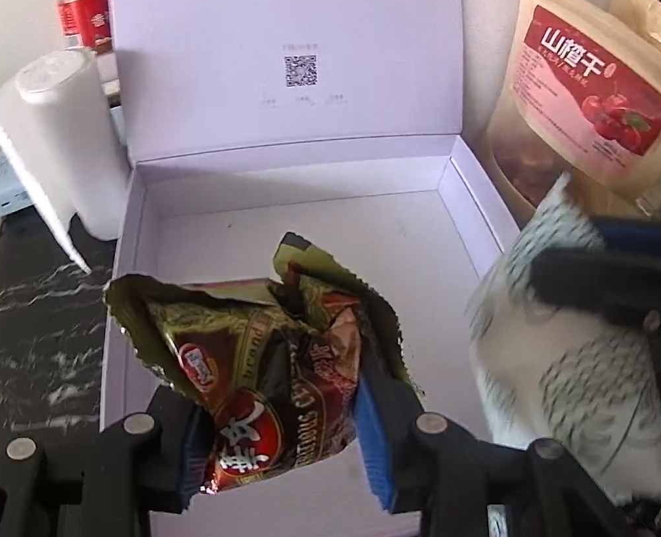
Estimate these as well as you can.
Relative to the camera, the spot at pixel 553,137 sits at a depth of 21 centimeters.
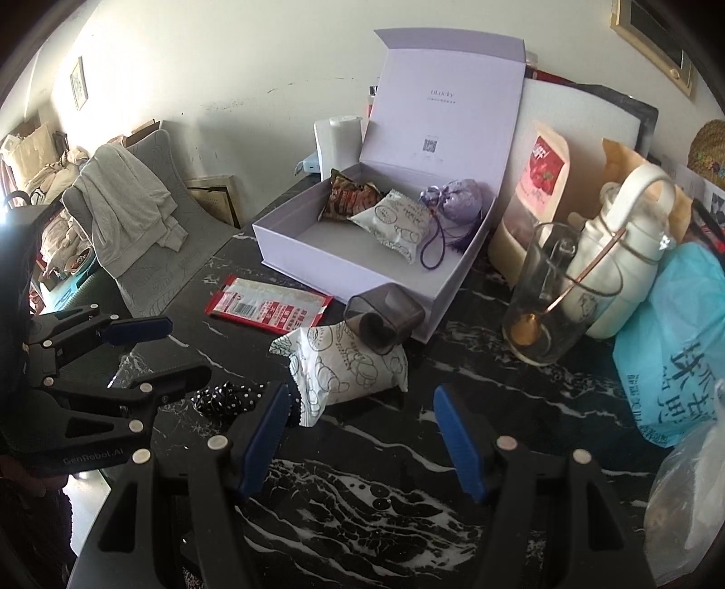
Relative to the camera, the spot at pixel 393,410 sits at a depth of 22 centimeters.
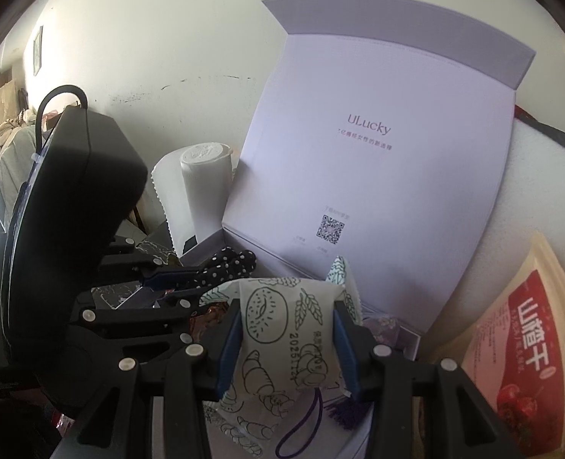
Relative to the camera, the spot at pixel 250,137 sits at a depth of 22 centimeters.
